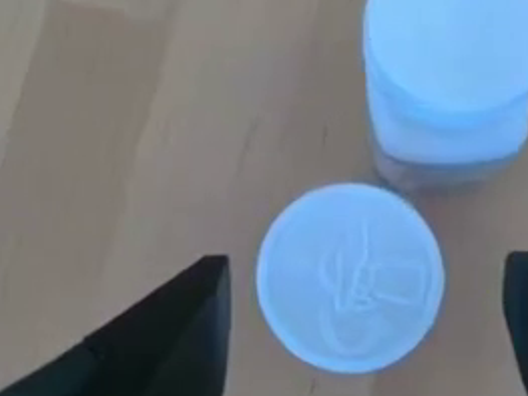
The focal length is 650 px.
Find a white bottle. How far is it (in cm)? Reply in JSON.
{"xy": [462, 3], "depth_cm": 12.9}
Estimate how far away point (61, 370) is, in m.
0.065
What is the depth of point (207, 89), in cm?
21.7
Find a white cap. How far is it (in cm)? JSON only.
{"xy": [350, 276], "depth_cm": 12.9}
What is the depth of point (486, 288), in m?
0.196
